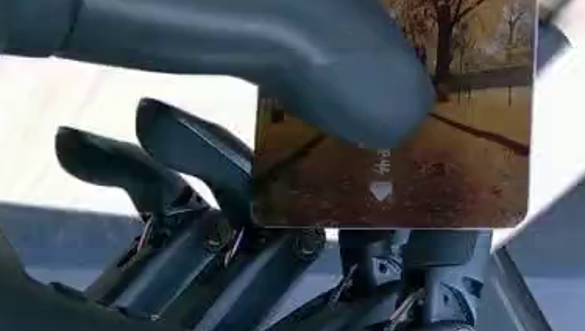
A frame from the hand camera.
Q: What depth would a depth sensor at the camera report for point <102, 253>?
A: I'd say 0.431 m.
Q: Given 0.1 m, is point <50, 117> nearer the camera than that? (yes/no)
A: No.
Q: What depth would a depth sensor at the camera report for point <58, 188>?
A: About 0.378 m from the camera.
